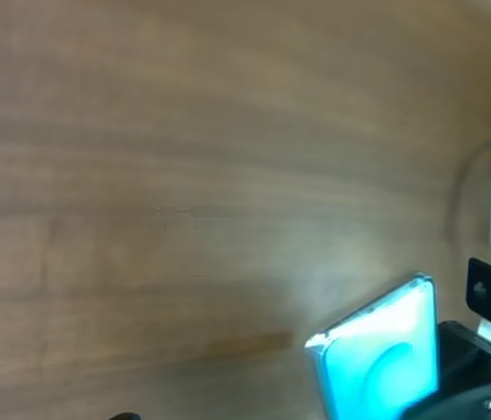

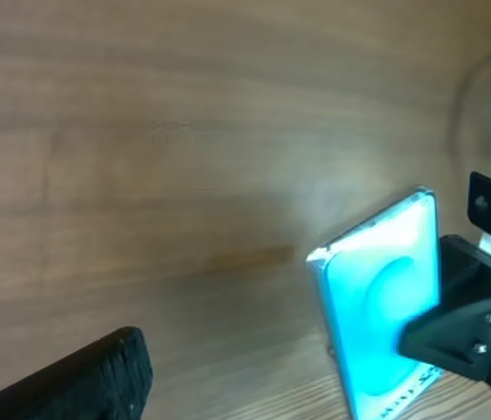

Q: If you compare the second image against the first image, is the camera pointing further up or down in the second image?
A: Down
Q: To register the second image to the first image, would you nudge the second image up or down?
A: Down
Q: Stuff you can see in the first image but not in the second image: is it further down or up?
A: Up
